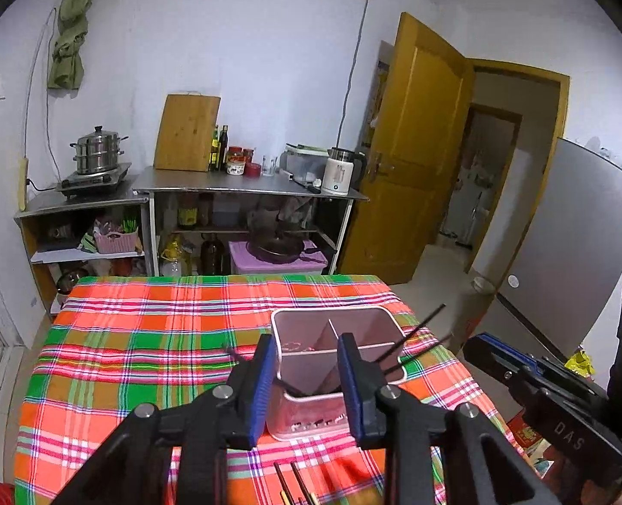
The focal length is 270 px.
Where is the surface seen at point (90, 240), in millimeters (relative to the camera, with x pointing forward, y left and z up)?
(916, 1020, 81)

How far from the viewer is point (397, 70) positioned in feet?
3.95

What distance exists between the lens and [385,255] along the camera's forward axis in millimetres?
1874

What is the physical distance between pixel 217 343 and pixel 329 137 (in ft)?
5.19

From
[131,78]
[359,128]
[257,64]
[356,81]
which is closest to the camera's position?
[131,78]

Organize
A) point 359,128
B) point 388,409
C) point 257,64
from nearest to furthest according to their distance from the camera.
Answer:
point 388,409 < point 257,64 < point 359,128

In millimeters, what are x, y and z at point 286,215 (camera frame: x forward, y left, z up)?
(1592, 147, 223)

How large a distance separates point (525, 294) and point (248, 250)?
141.7cm

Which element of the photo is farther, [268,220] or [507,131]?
[507,131]

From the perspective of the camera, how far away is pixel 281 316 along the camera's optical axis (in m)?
0.28

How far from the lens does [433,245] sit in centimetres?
327.0

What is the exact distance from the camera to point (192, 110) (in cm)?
119.2

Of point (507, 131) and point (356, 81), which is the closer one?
point (356, 81)

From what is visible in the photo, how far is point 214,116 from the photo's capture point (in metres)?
1.25

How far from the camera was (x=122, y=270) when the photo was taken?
3.868 ft

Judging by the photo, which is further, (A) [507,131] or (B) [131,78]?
(A) [507,131]

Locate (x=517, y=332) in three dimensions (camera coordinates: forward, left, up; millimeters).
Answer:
(832, -879, -317)

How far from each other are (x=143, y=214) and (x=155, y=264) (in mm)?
272

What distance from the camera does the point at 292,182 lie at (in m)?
1.44

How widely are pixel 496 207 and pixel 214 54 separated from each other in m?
2.91

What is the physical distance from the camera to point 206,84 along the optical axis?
118.2cm

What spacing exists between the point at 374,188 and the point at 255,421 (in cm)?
157.9

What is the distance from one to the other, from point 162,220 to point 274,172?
73.2cm
